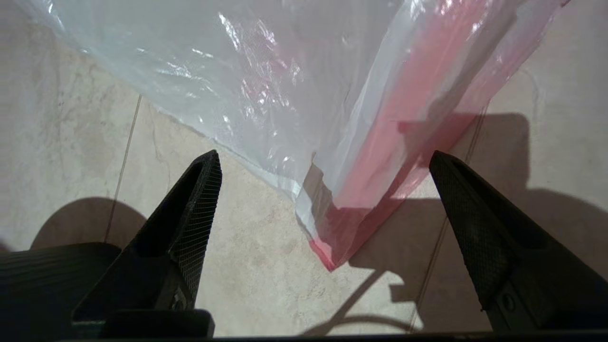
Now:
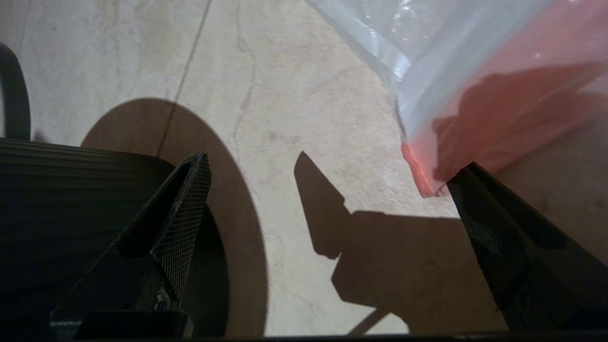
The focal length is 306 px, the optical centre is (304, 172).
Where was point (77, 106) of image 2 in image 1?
[28, 206]
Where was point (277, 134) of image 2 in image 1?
hidden
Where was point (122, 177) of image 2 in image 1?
[79, 267]
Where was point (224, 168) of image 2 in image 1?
hidden
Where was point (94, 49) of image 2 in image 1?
[40, 160]
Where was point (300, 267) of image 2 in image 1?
[216, 307]
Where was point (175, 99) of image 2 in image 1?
[115, 197]
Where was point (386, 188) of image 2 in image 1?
[259, 247]
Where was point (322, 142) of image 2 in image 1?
[219, 221]
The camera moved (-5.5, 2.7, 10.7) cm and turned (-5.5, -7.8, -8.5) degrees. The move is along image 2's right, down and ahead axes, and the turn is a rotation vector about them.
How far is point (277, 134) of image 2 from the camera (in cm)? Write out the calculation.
Match in image 1: hidden, so can't triangulate
Depth ≈ 20.2 cm
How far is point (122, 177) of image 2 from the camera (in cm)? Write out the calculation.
Match in image 1: (79, 267)
Lens distortion: small
With the camera's turn undone = (79, 267) rotated by (5.5, 7.8, 8.5) degrees = (133, 202)
Disparity in y = 202 - 177 = 25 px
Pixels from centre = 202 - 172 = 30 px
Depth = (focal length · move down - pixels from centre · move ahead) / disparity = (306 · 2.7 - 30 · 10.7) / 25 = (826.2 - 321) / 25 = 505.2 / 25 = 20.2 cm
